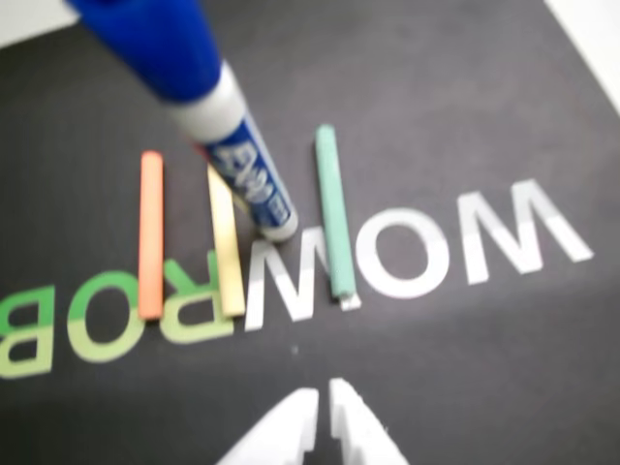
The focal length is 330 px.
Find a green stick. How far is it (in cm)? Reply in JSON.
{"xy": [332, 208], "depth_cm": 14.5}
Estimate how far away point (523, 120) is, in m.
0.157
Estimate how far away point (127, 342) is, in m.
0.147
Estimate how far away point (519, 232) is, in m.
0.142
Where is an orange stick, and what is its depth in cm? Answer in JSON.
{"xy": [150, 232], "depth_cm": 15.2}
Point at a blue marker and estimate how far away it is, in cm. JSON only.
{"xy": [242, 173], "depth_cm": 9.3}
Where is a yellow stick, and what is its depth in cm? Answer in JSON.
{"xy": [226, 242], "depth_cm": 14.7}
